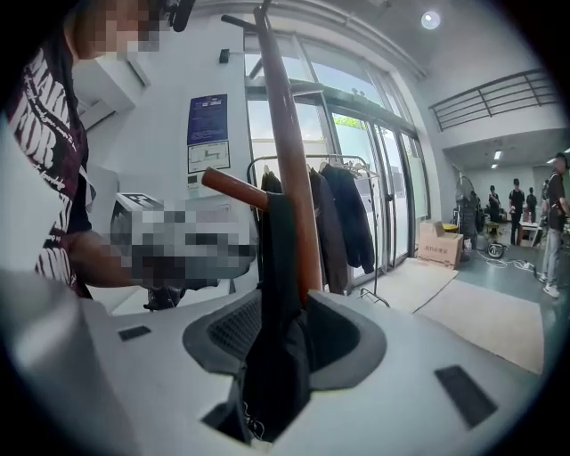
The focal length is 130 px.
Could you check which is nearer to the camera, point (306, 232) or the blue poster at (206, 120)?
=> point (306, 232)
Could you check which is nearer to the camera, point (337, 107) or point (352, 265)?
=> point (352, 265)
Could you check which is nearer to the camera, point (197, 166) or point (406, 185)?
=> point (197, 166)
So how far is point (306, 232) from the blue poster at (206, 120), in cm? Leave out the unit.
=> 116.1
